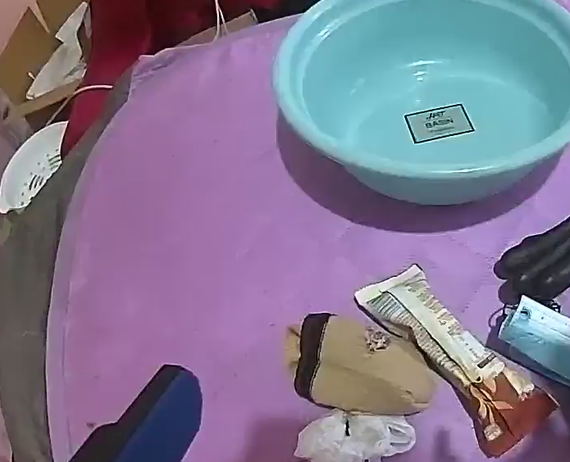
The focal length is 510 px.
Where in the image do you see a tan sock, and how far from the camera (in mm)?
(355, 375), 303 mm

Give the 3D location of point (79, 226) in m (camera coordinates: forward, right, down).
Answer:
(0.479, -0.208, -0.004)

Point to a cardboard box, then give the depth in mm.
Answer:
(47, 43), 1275 mm

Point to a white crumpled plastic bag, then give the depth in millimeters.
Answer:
(335, 453), 283 millimeters

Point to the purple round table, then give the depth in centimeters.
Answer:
(220, 232), 44.2 centimeters

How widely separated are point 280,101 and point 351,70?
12.9 cm

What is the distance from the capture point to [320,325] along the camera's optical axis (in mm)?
331

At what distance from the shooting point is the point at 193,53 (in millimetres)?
591

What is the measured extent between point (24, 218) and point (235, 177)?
0.763ft

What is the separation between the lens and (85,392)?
387 millimetres

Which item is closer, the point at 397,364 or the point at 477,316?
the point at 397,364

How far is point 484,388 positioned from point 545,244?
0.395ft

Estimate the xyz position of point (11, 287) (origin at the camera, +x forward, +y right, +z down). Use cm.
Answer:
(43.2, -26.7, 5.2)

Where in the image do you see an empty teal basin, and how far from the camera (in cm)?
(439, 84), 47.4 cm

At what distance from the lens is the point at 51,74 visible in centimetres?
116.4

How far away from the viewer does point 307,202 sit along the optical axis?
0.439 metres

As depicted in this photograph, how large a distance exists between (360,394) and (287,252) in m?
0.149

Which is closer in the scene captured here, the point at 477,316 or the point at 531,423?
the point at 531,423

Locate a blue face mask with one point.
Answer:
(552, 342)

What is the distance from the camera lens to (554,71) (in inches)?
15.29

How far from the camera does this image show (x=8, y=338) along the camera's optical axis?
405 millimetres

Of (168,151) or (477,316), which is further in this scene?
(168,151)

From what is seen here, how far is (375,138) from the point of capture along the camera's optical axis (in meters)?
0.458
